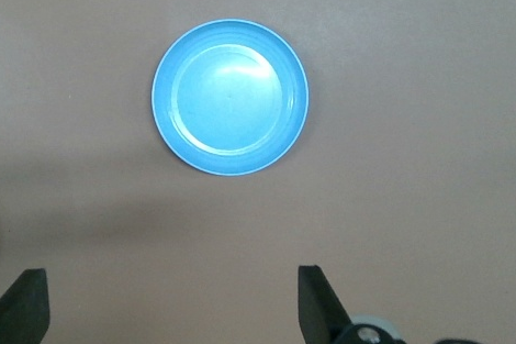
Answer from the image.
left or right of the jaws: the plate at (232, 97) right
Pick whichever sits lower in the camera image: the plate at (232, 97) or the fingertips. the fingertips
